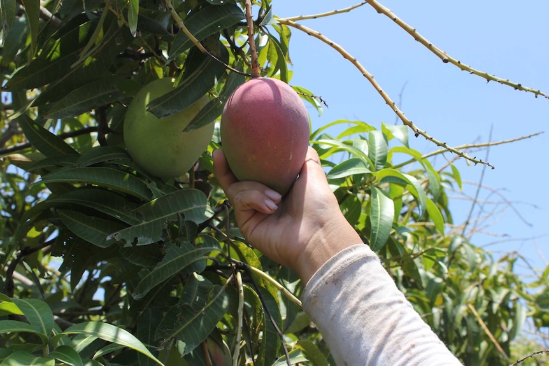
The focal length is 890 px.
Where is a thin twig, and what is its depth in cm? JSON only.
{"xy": [381, 91], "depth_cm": 96.8}
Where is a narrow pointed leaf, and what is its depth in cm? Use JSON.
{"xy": [101, 179], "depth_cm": 103.3}
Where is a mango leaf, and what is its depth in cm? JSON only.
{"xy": [90, 201], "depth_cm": 105.3}
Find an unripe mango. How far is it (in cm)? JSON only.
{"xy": [265, 132], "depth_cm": 94.0}
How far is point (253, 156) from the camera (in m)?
0.948
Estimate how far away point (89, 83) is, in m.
1.126
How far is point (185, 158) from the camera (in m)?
1.097
